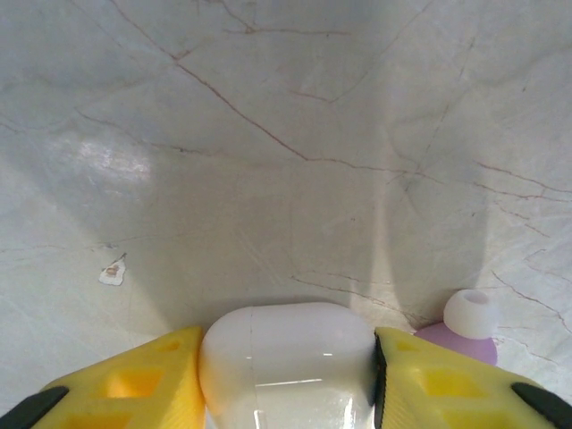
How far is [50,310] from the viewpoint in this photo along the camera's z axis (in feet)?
0.300

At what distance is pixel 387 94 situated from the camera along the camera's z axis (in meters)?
0.066

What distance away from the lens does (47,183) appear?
7.3cm

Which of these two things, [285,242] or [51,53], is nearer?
[51,53]

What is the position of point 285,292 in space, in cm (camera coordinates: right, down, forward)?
(0.1, 2.0, 9.0)

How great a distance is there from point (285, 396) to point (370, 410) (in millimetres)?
24

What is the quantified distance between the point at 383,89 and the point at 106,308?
3.34 inches

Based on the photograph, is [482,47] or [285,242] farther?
[285,242]

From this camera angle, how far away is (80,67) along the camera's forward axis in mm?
62

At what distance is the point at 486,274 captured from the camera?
0.088 metres

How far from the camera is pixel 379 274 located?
0.088 metres

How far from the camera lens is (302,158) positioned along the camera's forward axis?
72mm

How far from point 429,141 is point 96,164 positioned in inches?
2.67

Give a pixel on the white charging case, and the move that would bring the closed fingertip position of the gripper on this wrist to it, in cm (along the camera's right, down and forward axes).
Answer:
[286,385], offset (0.0, 0.3, -1.4)

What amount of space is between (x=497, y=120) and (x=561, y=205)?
0.028 meters

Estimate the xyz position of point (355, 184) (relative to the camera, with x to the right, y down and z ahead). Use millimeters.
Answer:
(16, -7, 75)

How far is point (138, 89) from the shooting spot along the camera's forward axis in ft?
0.211
